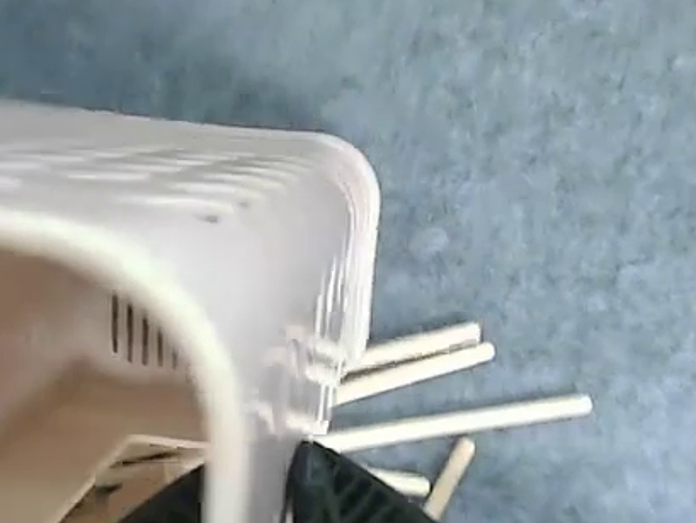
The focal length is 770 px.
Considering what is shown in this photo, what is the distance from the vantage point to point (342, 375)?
23.7cm

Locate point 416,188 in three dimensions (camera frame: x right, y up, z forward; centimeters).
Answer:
(2.1, 2.3, 24.0)

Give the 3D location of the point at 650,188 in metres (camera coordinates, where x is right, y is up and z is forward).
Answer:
(0.093, 0.022, 0.240)

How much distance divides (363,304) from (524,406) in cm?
6.0

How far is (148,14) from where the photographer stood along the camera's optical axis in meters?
0.241

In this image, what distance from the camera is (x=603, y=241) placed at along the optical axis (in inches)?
9.43

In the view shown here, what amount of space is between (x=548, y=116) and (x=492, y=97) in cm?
1.8

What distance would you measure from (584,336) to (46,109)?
0.592ft

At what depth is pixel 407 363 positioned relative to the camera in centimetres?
23.7

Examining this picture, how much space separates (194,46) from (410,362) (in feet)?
0.387

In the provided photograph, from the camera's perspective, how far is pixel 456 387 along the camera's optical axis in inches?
9.41

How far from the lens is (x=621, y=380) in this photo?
0.784ft

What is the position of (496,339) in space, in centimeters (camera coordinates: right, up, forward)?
(4.6, -2.4, 23.9)

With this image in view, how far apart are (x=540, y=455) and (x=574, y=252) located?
6.4 cm

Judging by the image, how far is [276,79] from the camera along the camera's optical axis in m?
0.240

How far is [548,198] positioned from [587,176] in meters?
0.014

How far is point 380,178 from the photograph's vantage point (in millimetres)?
240

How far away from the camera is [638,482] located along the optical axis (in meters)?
0.238
